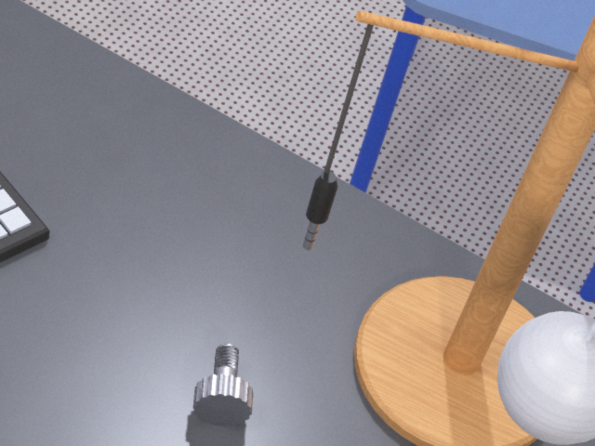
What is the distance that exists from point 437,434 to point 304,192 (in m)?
0.227

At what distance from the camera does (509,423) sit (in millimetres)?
1042

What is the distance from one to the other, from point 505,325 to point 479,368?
4.5cm

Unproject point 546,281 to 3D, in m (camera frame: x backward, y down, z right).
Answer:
(-2.337, 0.088, 0.375)

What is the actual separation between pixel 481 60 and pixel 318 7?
29.0 centimetres

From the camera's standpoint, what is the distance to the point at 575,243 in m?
2.396

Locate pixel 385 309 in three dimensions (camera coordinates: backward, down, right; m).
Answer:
(-1.084, 0.061, 0.061)

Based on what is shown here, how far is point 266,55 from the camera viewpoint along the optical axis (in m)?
2.535

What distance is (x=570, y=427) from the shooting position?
0.754m

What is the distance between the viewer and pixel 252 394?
1004 millimetres

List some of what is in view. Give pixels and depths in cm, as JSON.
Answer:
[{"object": "ball", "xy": [550, 378], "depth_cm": 74.8}, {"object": "bolt", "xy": [223, 391], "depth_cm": 98.8}]

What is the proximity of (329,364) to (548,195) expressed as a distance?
22.5cm

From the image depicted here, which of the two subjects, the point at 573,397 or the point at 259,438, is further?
the point at 259,438

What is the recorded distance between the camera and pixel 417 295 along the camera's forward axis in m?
1.097

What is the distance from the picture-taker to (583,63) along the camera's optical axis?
84.0 centimetres

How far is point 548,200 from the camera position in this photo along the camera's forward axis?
0.918 meters

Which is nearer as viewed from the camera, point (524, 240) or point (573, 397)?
point (573, 397)
